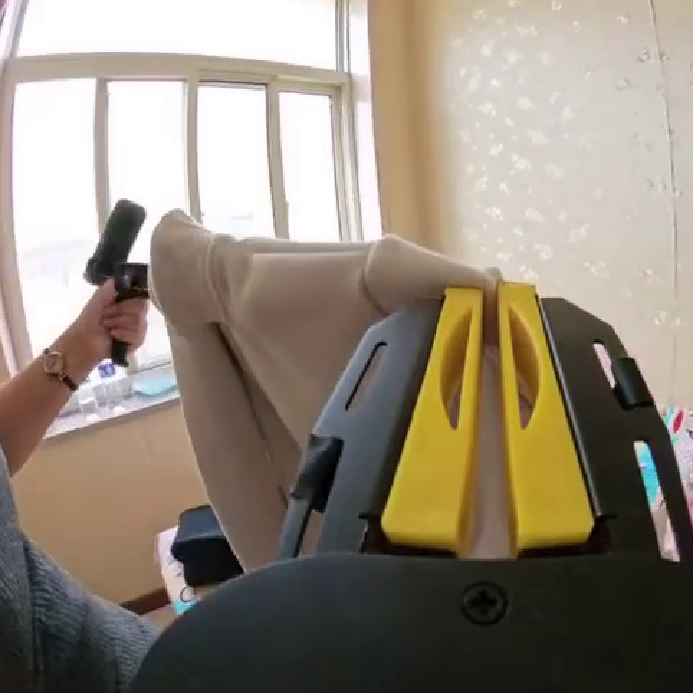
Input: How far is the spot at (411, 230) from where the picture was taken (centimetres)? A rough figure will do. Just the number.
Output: 197
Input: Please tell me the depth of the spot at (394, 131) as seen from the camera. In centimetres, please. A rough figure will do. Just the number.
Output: 184
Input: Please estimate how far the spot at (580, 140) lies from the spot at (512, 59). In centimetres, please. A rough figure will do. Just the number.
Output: 51
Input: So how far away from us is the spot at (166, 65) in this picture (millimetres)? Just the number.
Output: 1406
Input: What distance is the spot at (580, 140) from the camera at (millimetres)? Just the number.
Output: 1147
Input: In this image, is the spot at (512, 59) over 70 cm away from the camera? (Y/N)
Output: Y
